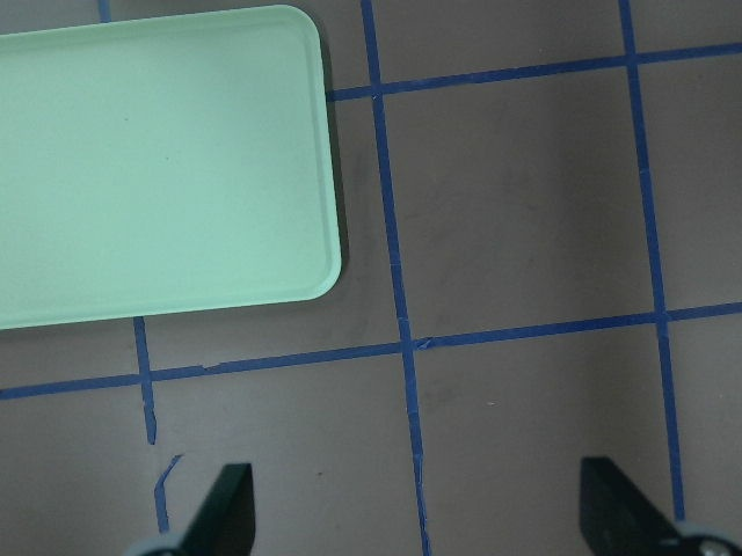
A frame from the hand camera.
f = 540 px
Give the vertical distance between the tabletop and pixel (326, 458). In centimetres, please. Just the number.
0.0
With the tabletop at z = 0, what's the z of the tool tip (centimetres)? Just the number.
34.1
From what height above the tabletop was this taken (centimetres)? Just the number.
50.0
